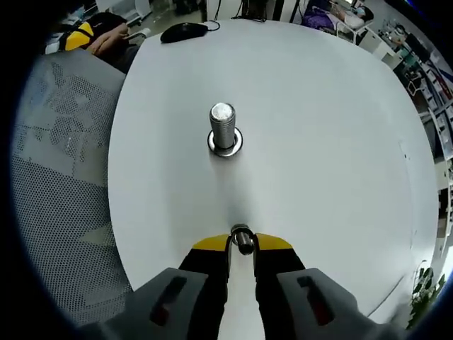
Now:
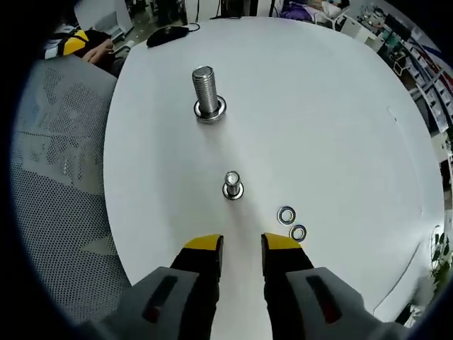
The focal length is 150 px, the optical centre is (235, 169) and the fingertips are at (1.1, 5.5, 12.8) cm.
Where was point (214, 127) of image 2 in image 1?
[227, 162]
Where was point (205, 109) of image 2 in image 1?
[220, 144]
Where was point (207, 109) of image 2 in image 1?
[222, 145]
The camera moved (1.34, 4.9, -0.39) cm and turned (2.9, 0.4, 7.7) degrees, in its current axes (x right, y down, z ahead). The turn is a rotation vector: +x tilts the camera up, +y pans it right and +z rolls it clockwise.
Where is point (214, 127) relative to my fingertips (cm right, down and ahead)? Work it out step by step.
In image 1: (227, 162)
Lens distortion: small
Without the rotation = (227, 162) rotated by (-2.9, -0.4, -7.7) degrees = (226, 171)
Disparity in y = 171 - 127 = 44 px
Pixels from centre = 171 - 169 = 2 px
Depth = (focal length * move down - pixels from centre * move ahead) / disparity = (150 * 4.9 - 2 * (-0.39)) / 44 = (735 - (-0.78)) / 44 = 735.78 / 44 = 16.7 cm
Right of the camera ≈ -2.5 cm
Down from the camera ≈ -4.8 cm
From the fingertips = (right, down, depth) - fingertips = (-2.5, -4.8, 16.7) - (1.1, 5.5, 12.8) = (-3.6, -10.3, 3.9) cm
Is that point where the fingertips would close? no
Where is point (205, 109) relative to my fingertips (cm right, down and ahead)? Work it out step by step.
In image 1: (220, 144)
Lens distortion: too large to triangulate
Depth by eye ≈ 14.6 cm
Right of the camera ≈ -3.1 cm
Down from the camera ≈ -6.3 cm
From the fingertips = (right, down, depth) - fingertips = (-3.1, -6.3, 14.6) - (1.1, 5.5, 12.8) = (-4.2, -11.8, 1.8) cm
Is that point where the fingertips would close? no
